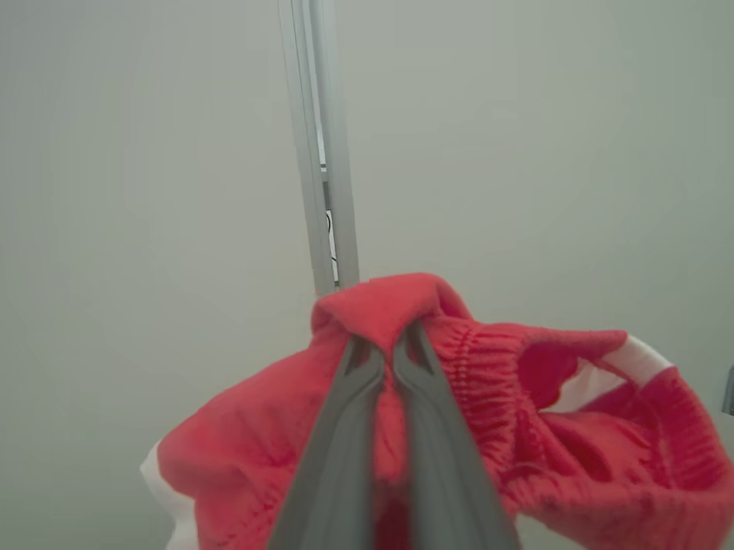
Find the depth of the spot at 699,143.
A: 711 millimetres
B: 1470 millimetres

A

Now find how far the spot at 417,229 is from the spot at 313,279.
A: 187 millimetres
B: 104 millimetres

A

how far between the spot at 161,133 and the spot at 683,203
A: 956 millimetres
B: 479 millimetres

A

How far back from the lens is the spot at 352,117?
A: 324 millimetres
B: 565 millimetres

B

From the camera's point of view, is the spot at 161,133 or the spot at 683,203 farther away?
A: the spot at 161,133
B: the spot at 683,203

B

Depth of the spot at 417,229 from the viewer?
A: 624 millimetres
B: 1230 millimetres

A

